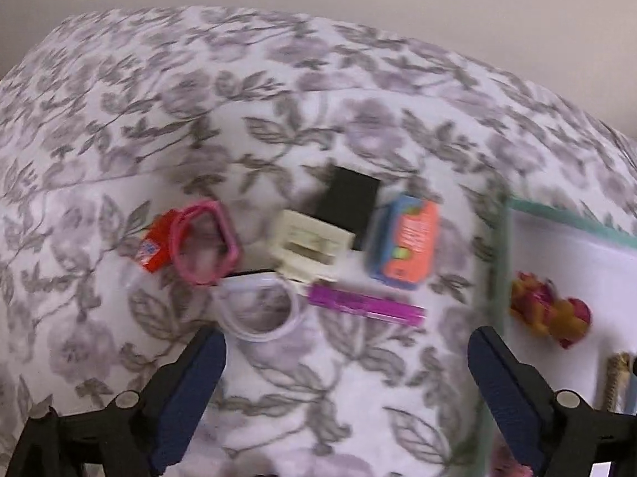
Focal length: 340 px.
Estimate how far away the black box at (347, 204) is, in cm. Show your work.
Real size ≈ 4.0 cm
Opposite edges: (322, 193), (372, 216)
Apparent size = sqrt((372 - 322)^2 + (216 - 193)^2) = 55 px
Distance = focal length * real size / apparent size = 340 * 4.0 / 55 = 24.7 cm
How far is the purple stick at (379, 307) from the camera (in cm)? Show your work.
Real size ≈ 8.3 cm
Opposite edges: (307, 291), (424, 318)
Apparent size = sqrt((424 - 307)^2 + (318 - 291)^2) = 120 px
Distance = focal length * real size / apparent size = 340 * 8.3 / 120 = 23.5 cm
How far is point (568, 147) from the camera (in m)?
0.336
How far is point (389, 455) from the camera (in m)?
0.199
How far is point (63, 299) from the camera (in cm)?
21.7
